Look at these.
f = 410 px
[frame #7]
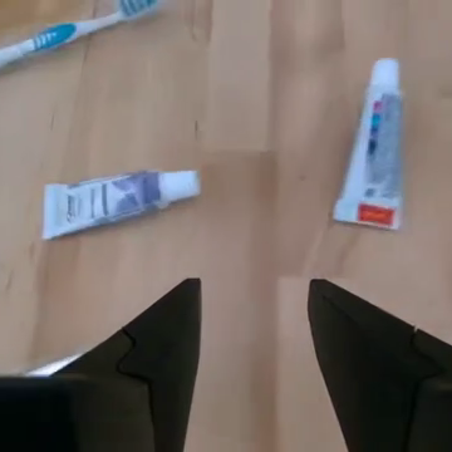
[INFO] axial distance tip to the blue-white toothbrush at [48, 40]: 22.0 centimetres
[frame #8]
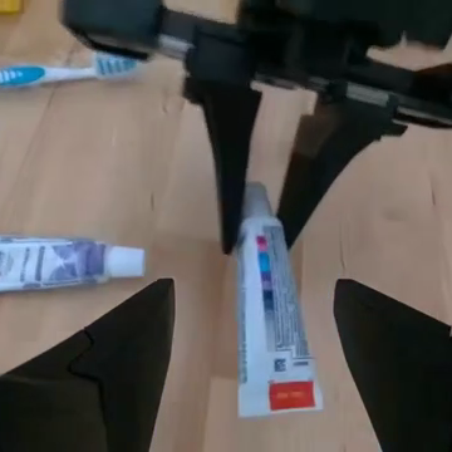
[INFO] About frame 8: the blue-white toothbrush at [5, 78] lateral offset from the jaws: 15.6 centimetres left
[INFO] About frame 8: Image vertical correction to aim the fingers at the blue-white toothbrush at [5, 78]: up
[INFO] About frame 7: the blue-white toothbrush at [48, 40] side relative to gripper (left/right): left
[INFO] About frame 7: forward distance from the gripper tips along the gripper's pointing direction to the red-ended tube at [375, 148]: 13.3 centimetres
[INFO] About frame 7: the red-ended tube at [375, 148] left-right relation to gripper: right
